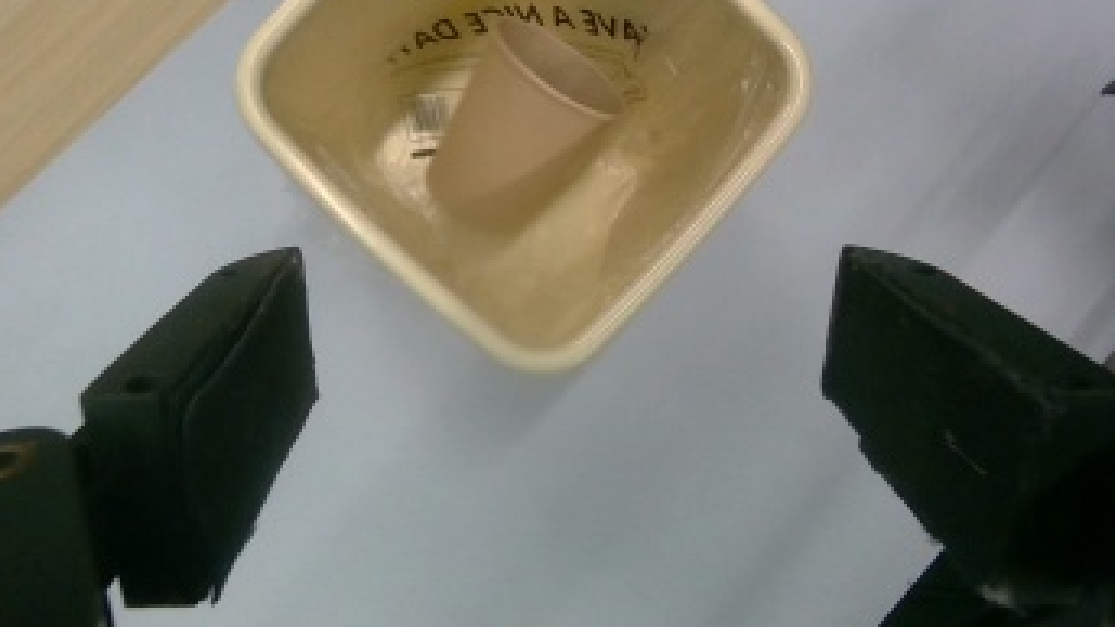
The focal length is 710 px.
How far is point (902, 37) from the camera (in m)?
0.412
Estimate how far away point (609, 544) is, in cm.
38.1
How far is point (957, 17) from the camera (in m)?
0.415
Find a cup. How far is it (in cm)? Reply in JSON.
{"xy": [544, 121], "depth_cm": 30.9}
